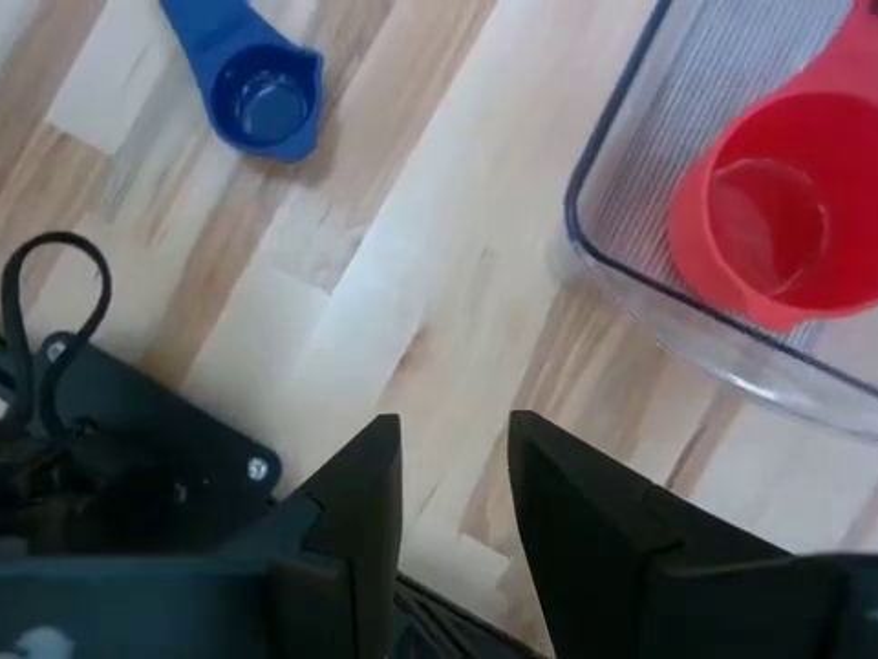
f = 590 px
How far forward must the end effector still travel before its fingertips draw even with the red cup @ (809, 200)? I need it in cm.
Roughly 16.3 cm.

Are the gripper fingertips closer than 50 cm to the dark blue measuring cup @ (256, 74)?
Yes.

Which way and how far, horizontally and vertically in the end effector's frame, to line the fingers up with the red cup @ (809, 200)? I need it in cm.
Right by 16.7 cm / up by 2.4 cm.

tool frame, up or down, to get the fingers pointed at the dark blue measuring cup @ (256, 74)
Up.

